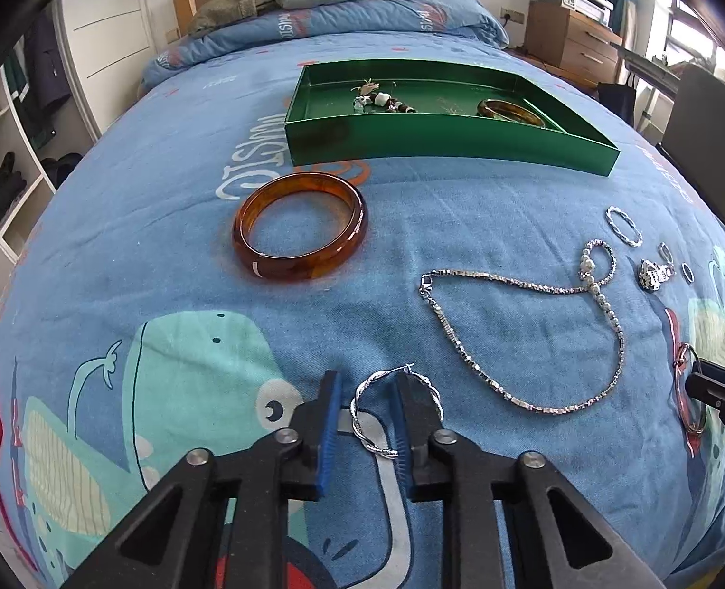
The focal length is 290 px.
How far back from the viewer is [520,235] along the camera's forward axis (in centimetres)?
15.1

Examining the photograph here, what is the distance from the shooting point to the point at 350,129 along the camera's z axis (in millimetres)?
173

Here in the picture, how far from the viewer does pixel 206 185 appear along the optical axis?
0.629 feet

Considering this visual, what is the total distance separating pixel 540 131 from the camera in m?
0.171

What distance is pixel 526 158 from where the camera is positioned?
7.59 inches

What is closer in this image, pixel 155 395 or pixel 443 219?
pixel 155 395

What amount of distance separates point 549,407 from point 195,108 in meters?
0.542

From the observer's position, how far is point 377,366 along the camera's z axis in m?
0.120

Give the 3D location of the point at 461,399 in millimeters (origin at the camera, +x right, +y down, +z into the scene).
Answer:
(41, 43, 111)

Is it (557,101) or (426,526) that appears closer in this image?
(426,526)

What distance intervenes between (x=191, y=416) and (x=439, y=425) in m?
0.108

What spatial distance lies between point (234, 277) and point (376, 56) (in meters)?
0.555

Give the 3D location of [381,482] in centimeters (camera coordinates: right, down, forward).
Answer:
(0.7, 7.3, 9.7)

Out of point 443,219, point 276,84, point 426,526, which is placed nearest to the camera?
point 426,526

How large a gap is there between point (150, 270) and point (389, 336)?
15.5cm

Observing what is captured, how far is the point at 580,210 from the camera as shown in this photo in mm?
164

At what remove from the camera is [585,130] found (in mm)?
209

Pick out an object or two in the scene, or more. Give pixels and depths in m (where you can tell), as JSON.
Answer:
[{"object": "twisted hoop", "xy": [375, 415]}, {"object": "bed", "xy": [168, 275], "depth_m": 0.149}, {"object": "green tray", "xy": [454, 137], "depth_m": 0.182}]
